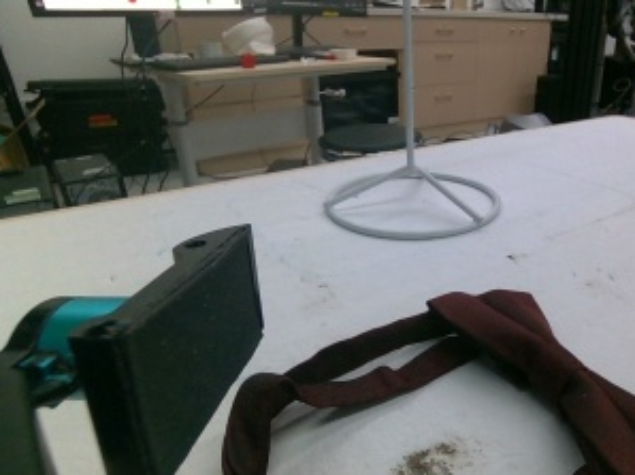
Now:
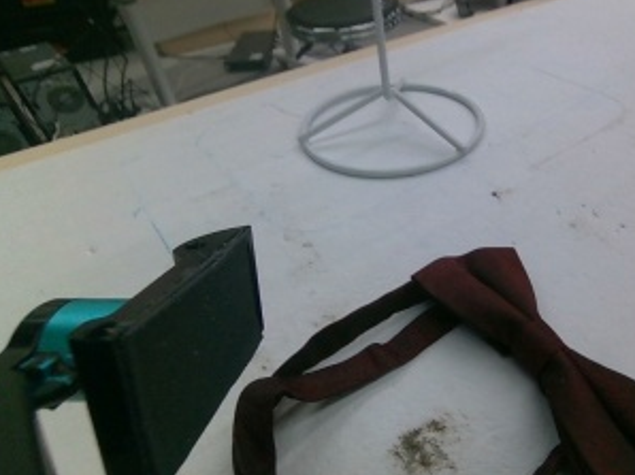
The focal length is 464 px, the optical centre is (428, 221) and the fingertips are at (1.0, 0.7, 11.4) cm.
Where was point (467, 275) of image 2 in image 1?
[484, 306]
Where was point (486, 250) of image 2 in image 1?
[504, 292]
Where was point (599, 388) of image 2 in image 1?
[625, 409]
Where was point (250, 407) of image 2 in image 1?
[250, 396]
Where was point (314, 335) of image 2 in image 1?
[322, 349]
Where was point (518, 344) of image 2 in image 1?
[536, 367]
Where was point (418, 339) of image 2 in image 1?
[431, 368]
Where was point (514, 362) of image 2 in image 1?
[532, 395]
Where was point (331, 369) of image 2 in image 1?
[337, 384]
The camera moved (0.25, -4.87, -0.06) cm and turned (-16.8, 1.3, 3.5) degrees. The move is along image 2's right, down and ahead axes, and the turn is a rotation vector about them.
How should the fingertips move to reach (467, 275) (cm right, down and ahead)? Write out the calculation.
Match in image 1: (484, 306)
Lens distortion: small
Without the rotation = (484, 306) rotated by (16.8, -1.3, -3.5) degrees = (474, 166)
Shift in y = 166 - 275 = -109 px
Pixels from centre = 166 - 221 = -55 px
Depth = (focal length * move down - pixels from centre * move ahead) / shift = (464 * (-4.87) - (-55) * (-0.06)) / (-109) = (-2259.68 - 3.3) / (-109) = -2262.98 / (-109) = 20.8 cm
Right of the camera = (x - centre x) * depth / focal length = (467 - 428) * 20.8 / 464 = 1.7 cm
Down from the camera = (y - centre y) * depth / focal length = (275 - 221) * 20.8 / 464 = 2.4 cm
Offset = (right, down, depth) - fingertips = (1.7, 2.4, 20.8) - (1.0, 0.7, 11.4) = (0.7, 1.7, 9.4) cm
Would the fingertips close on that exact spot? no
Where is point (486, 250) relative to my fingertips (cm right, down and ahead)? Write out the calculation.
Match in image 1: (504, 292)
Lens distortion: small
Without the rotation = (504, 292) rotated by (16.8, -1.3, -3.5) degrees = (493, 151)
Shift in y = 151 - 250 = -99 px
Pixels from centre = 151 - 221 = -70 px
Depth = (focal length * move down - pixels from centre * move ahead) / shift = (464 * (-4.87) - (-70) * (-0.06)) / (-99) = (-2259.68 - 4.2) / (-99) = -2263.88 / (-99) = 22.9 cm
Right of the camera = (x - centre x) * depth / focal length = (486 - 428) * 22.9 / 464 = 2.9 cm
Down from the camera = (y - centre y) * depth / focal length = (250 - 221) * 22.9 / 464 = 1.4 cm
Offset = (right, down, depth) - fingertips = (2.9, 1.4, 22.9) - (1.0, 0.7, 11.4) = (1.9, 0.7, 11.5) cm
Would the fingertips close on that exact spot? no
